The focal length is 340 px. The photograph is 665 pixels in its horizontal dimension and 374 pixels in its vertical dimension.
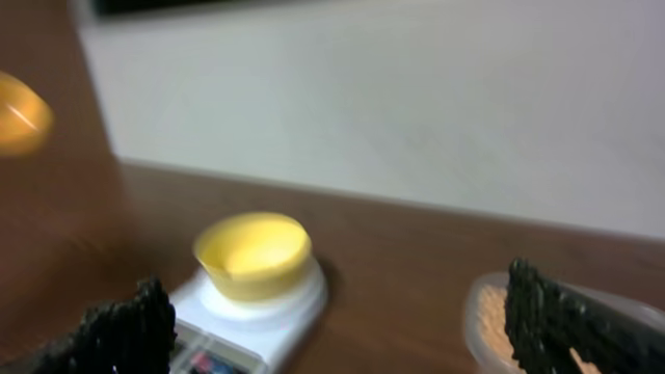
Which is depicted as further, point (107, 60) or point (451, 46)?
point (107, 60)

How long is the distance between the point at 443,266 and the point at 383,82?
0.33 meters

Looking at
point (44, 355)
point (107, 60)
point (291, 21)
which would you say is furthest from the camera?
point (107, 60)

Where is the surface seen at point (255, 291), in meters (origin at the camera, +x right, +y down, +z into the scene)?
(-0.072, 0.103, 0.326)

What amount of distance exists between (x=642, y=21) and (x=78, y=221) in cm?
95.5

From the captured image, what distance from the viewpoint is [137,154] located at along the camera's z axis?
3.145ft

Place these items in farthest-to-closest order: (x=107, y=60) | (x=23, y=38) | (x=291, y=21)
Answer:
(x=107, y=60) > (x=23, y=38) > (x=291, y=21)

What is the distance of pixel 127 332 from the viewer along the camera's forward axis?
0.254 ft

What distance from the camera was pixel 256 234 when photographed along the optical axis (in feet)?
1.37

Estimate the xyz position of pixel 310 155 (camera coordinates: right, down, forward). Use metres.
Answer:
(-0.040, -0.062, 0.706)

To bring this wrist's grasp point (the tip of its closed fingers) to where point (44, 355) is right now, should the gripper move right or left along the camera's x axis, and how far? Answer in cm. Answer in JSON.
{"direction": "left", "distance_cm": 5.5}

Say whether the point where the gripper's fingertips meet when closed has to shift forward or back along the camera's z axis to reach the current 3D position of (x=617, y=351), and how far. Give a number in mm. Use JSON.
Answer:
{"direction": "back", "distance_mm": 36}

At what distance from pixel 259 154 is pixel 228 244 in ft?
1.27

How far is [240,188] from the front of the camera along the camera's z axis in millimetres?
769

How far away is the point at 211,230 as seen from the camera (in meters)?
0.59

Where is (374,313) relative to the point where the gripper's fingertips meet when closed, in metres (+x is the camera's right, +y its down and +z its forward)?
(0.052, 0.111, 0.289)

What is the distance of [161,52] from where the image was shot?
0.80 m

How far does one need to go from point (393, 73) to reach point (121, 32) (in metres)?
0.70

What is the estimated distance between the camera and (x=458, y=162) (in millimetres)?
587

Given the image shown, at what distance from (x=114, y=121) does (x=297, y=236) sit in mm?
838

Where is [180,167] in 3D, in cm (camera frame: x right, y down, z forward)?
(-39.6, -4.6, 89.5)

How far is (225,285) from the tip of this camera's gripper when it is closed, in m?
0.26

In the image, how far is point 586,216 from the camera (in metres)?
0.53

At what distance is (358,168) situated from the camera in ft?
2.20

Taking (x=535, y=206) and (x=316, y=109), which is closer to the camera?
(x=535, y=206)

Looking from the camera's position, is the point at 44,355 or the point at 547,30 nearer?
the point at 44,355

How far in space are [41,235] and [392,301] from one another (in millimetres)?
618
